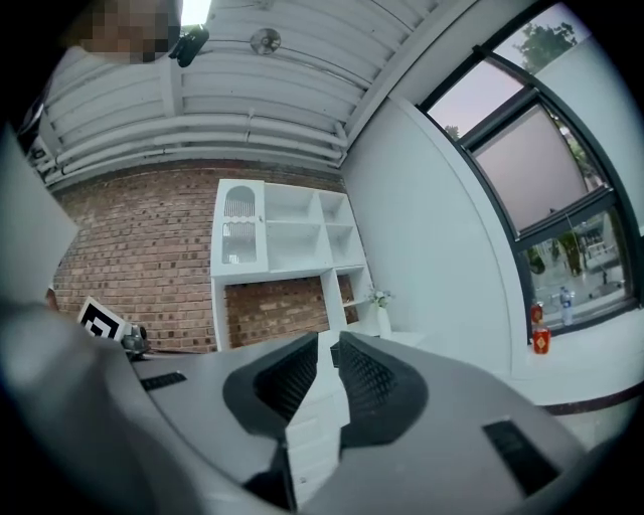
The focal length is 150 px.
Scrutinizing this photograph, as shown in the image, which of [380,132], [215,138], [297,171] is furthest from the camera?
[297,171]

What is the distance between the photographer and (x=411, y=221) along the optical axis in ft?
3.477

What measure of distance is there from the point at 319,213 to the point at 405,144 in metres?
0.947

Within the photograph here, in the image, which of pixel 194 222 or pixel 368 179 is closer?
pixel 194 222

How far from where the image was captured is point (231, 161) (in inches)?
48.70

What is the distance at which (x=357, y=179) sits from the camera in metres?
1.587

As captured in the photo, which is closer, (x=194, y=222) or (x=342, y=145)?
(x=194, y=222)

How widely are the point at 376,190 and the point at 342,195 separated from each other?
375 millimetres

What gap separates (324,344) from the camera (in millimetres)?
943

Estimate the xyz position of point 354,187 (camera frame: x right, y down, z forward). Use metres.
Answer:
(0.342, -0.810, 1.637)

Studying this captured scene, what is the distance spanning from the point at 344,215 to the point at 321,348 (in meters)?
1.047

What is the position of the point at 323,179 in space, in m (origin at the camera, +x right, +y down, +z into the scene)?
(-0.017, -0.932, 1.685)

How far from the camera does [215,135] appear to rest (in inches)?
36.41

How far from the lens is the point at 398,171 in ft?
3.623

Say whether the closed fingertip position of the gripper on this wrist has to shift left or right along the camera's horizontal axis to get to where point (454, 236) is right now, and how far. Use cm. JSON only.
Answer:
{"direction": "right", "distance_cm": 81.9}

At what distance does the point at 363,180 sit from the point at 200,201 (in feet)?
5.123

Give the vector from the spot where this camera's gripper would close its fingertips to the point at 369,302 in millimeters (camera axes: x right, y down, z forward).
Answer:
(333, 270, 951)

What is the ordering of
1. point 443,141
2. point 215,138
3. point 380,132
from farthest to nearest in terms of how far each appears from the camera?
point 380,132, point 215,138, point 443,141

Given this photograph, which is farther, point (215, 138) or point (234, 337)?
point (215, 138)

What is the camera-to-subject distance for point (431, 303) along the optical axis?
925 millimetres

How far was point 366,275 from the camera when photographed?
107.9cm

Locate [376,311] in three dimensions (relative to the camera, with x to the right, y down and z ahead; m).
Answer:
(0.322, 0.332, 0.888)

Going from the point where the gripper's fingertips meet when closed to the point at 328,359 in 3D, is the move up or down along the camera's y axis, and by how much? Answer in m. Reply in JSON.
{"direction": "down", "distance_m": 0.475}

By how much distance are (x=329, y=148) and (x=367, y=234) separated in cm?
106.4

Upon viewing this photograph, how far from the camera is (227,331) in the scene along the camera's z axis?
33.07 inches

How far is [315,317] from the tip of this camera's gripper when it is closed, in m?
1.095

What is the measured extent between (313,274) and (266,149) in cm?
129.7
